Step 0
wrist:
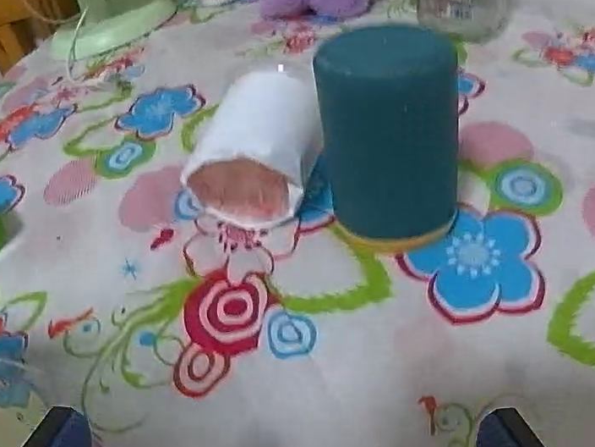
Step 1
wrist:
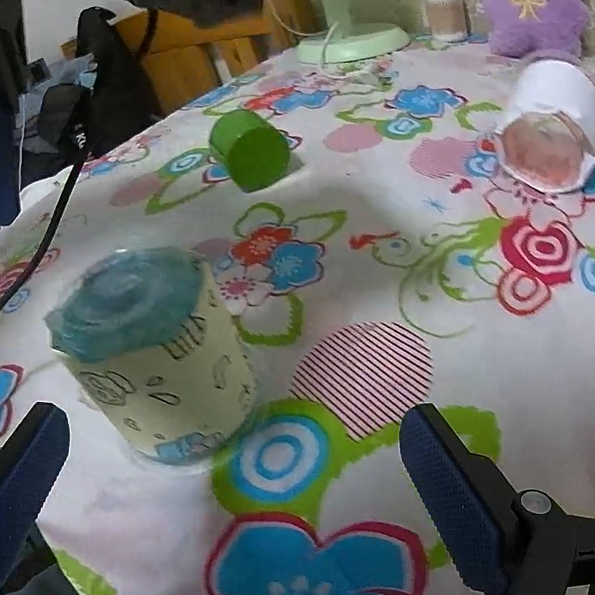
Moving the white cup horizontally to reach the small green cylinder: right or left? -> Left.
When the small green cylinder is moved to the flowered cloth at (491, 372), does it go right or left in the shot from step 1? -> Right.
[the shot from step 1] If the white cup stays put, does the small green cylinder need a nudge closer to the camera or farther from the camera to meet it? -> Closer.
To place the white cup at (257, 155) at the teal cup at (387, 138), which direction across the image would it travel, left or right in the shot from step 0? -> Right.
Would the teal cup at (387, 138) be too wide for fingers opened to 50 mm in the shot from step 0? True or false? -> True.
